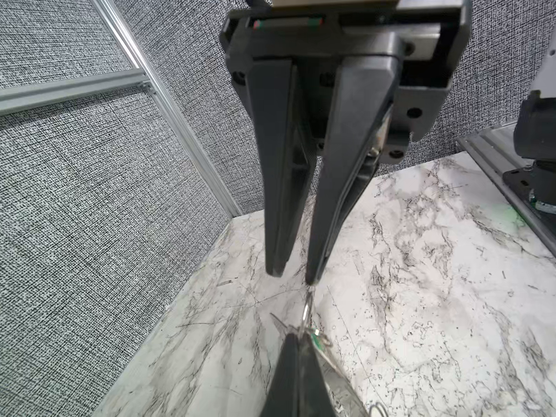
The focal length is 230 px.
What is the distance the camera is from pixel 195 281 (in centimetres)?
61.4

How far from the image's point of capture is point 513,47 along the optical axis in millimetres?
453

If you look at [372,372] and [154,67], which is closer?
[372,372]

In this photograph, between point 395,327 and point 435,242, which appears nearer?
point 395,327

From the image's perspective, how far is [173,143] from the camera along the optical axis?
76.2 centimetres

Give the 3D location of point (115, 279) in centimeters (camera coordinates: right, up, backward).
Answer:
(-35.9, -14.9, -54.5)

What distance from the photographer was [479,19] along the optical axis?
451mm

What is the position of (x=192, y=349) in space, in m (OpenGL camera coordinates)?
(-0.153, -0.239, -0.430)

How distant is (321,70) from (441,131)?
0.638 m

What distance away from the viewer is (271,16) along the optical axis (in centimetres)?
10.1

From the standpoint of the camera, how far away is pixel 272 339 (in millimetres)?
360

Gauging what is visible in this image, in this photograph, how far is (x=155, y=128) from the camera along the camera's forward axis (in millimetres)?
718

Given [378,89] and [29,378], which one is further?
[29,378]

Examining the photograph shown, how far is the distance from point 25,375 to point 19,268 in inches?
6.42

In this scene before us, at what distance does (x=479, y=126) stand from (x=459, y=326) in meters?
0.513

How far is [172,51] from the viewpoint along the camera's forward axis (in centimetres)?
67.7

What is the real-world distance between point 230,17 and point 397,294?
34.4 centimetres
